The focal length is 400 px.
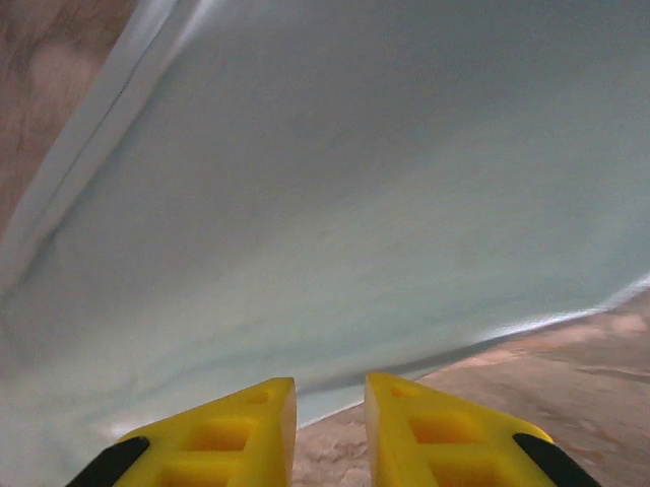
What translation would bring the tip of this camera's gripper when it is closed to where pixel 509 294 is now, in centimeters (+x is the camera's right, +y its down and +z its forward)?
(7.5, -1.4, 7.0)

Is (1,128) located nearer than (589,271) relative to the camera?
No

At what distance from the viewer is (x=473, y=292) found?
0.559 ft

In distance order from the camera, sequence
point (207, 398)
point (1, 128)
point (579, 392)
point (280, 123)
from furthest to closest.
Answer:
point (1, 128) → point (207, 398) → point (280, 123) → point (579, 392)

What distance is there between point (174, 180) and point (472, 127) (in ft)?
0.573

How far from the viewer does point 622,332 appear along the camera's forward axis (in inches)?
5.77

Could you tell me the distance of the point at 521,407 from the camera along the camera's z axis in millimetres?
173

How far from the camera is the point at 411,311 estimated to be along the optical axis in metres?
0.187

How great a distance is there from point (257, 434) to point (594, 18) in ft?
0.516

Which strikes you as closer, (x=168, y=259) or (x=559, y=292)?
(x=559, y=292)

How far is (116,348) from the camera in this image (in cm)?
32.8

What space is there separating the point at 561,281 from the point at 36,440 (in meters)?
0.595

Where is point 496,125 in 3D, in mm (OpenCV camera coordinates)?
(64, -45, 150)

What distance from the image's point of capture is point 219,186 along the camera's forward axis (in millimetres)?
226

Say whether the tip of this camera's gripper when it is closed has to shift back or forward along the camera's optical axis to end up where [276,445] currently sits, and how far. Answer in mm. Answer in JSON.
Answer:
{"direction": "back", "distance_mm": 28}

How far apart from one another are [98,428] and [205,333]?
0.223 metres

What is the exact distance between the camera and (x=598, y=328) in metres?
0.150

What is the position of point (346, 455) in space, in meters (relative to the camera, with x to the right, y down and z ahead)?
(0.012, 0.124, 0.231)

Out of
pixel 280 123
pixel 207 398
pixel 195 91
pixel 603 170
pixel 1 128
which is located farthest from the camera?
pixel 1 128

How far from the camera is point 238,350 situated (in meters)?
0.254

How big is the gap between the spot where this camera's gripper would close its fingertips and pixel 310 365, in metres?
0.138

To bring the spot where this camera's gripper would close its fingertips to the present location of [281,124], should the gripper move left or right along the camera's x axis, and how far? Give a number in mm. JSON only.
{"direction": "left", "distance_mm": 23}

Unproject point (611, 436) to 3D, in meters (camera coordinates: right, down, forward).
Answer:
(0.115, 0.078, 0.158)

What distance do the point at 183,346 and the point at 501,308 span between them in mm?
215

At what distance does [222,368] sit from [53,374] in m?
0.257

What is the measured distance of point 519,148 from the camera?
0.148 m

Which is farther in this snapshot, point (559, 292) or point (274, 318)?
point (274, 318)
